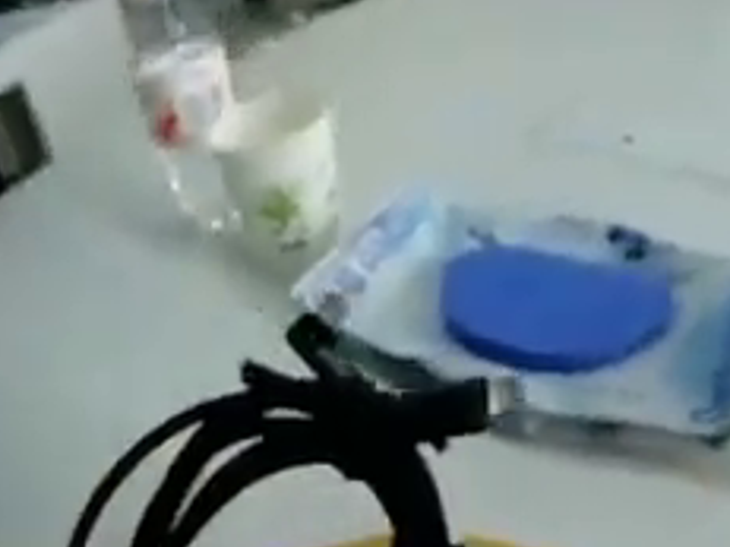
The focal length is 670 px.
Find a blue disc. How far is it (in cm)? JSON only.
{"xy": [535, 311], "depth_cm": 28.3}
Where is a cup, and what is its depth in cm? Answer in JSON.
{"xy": [263, 181], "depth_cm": 33.0}
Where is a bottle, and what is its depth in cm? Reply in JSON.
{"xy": [178, 49], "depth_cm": 35.7}
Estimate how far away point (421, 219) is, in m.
0.351
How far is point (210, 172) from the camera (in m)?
0.397
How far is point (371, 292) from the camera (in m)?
0.326
